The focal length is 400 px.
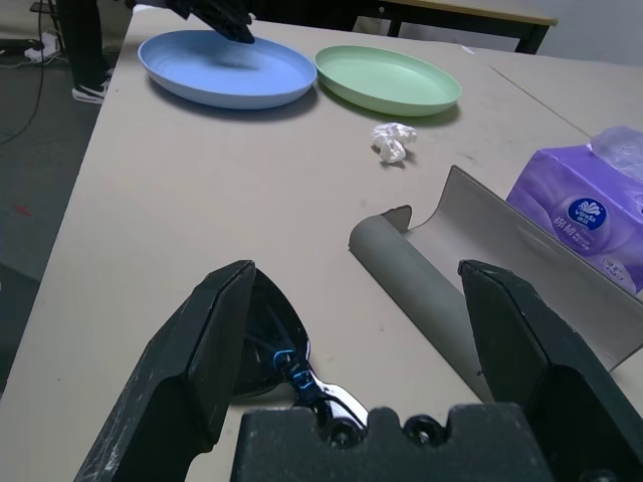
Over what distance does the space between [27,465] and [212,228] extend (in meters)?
0.152

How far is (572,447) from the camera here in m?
0.074

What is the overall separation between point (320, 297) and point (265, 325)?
4.8 cm

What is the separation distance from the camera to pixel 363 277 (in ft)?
0.833

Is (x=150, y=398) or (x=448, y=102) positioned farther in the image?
(x=448, y=102)

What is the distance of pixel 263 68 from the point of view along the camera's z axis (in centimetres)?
48.7

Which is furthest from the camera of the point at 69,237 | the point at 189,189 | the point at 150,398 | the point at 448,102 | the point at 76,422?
the point at 448,102

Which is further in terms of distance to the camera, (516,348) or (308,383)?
(308,383)

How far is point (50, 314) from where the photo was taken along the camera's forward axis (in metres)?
0.194

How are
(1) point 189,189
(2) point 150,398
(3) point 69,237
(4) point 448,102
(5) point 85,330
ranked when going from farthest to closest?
1. (4) point 448,102
2. (1) point 189,189
3. (3) point 69,237
4. (5) point 85,330
5. (2) point 150,398

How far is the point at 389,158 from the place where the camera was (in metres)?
0.370

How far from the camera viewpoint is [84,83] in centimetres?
181.1

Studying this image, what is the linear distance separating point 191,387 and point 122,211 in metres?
0.211

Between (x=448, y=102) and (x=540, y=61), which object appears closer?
(x=448, y=102)

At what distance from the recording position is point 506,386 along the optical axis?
92mm

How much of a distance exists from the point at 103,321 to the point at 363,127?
314 millimetres

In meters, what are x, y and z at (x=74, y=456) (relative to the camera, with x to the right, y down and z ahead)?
(-0.093, 0.085, 0.152)

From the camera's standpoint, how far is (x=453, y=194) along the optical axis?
0.941 feet

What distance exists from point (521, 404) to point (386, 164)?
1.001 feet

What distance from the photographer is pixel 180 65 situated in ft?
1.460

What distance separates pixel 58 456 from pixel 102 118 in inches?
10.78

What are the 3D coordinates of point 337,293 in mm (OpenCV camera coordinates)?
(13, 34, 240)

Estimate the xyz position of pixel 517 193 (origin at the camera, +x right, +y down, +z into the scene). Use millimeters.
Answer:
(166, -37, 324)
